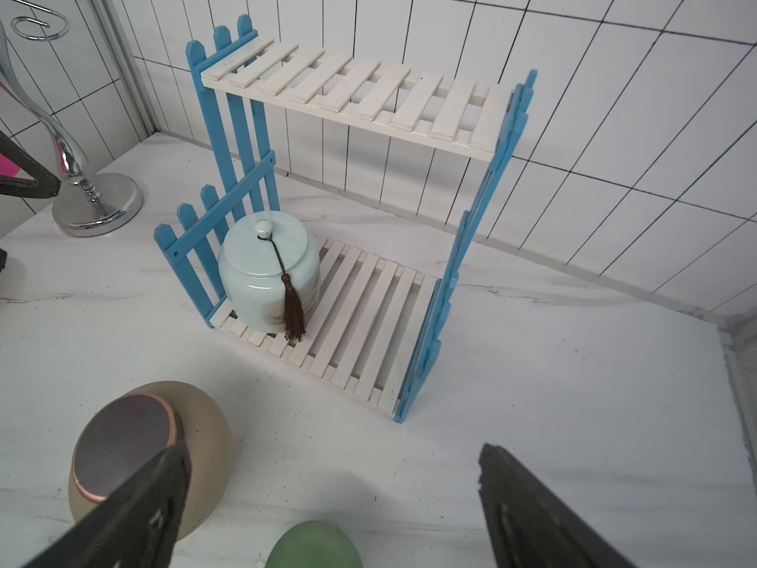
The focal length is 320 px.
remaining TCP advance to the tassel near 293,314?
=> roughly 25.7 cm
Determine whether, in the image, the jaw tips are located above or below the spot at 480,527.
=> above
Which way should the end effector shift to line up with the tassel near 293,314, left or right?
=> left
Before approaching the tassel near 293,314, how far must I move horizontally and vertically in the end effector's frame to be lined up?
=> 5.0 cm left / 11.1 cm down
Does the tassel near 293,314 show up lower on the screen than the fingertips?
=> no
